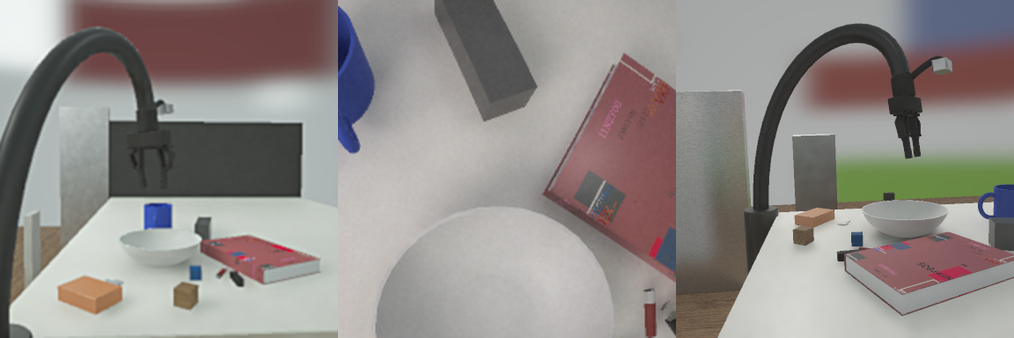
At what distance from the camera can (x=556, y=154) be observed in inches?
13.57

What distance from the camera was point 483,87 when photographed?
0.292 metres

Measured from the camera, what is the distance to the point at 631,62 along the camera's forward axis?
13.50 inches

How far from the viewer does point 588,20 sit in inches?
14.74

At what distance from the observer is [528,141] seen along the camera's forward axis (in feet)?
1.124

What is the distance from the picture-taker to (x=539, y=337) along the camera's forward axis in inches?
12.25

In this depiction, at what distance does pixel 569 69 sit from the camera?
0.361m

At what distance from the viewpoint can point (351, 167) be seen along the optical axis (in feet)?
1.031

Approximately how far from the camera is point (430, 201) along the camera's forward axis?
32.0 cm
